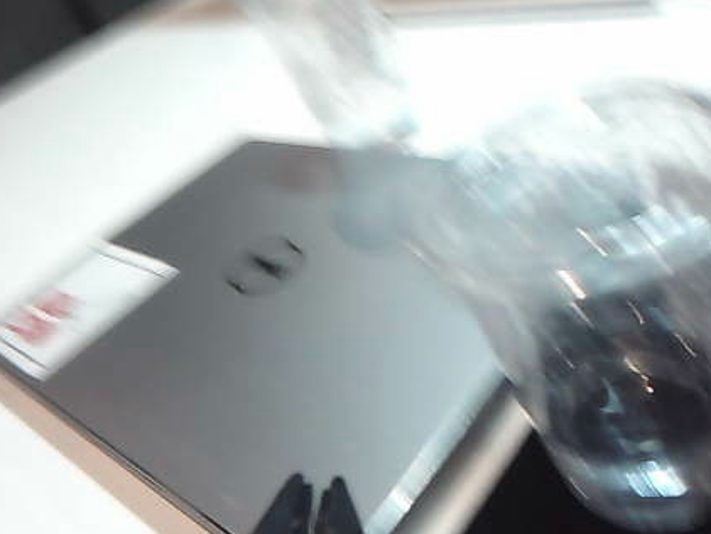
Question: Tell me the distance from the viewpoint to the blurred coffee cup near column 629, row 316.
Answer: ~17.9 cm

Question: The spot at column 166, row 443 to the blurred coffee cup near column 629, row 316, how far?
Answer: ~21.5 cm

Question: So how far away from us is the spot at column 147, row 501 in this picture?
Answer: ~33.3 cm

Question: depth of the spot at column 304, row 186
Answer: ~46.8 cm

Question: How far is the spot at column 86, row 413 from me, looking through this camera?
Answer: ~36.8 cm

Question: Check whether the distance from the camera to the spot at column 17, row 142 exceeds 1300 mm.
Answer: No

